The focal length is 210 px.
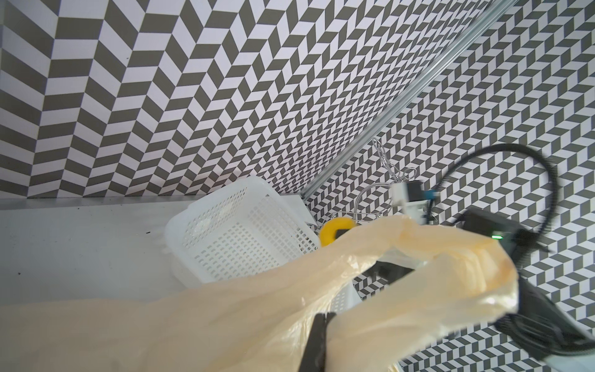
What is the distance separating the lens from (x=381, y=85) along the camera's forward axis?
1.803ft

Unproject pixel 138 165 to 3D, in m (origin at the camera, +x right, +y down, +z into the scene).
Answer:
(-0.285, -0.048, 0.341)

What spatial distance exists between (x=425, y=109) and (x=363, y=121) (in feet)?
0.608

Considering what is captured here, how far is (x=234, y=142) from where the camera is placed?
16.44 inches

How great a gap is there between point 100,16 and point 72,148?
6.57 inches

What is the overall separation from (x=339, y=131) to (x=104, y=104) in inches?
20.28

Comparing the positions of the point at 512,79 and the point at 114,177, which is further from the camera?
the point at 512,79

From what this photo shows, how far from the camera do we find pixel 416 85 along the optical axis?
635 mm

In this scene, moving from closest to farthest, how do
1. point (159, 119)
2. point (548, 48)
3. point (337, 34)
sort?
point (159, 119) → point (337, 34) → point (548, 48)

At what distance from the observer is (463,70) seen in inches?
23.14

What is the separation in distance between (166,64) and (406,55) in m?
0.508

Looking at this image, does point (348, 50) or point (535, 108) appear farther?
point (535, 108)

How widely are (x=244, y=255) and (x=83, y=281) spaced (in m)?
0.257

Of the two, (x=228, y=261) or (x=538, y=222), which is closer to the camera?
(x=228, y=261)

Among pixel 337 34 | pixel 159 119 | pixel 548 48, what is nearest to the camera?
pixel 159 119

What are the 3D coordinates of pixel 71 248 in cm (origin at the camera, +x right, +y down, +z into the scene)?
(-32.9, 6.5, 28.4)

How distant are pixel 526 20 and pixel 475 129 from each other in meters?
0.261

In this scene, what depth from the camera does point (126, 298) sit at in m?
0.287

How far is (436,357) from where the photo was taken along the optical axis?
663 mm

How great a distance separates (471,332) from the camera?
617 millimetres

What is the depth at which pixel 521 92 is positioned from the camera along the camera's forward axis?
53.3 centimetres

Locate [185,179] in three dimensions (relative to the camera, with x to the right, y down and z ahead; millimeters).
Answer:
(-259, -34, 425)

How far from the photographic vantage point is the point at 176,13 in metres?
0.220
